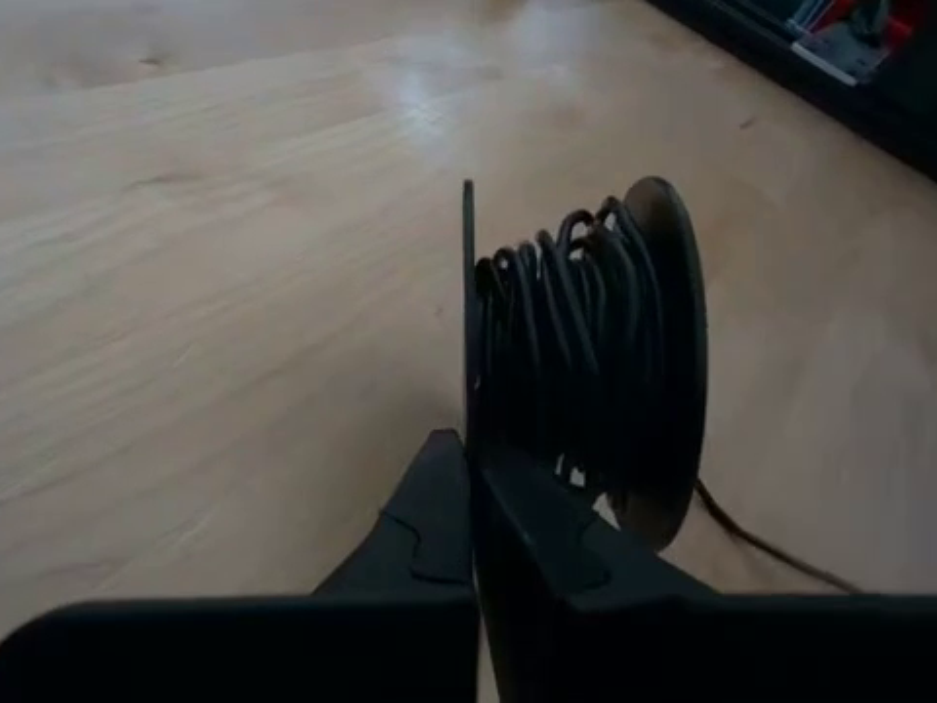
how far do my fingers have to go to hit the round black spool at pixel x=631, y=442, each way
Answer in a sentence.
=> The round black spool is 2.7 cm right, 0.4 cm up and 0.1 cm forward.
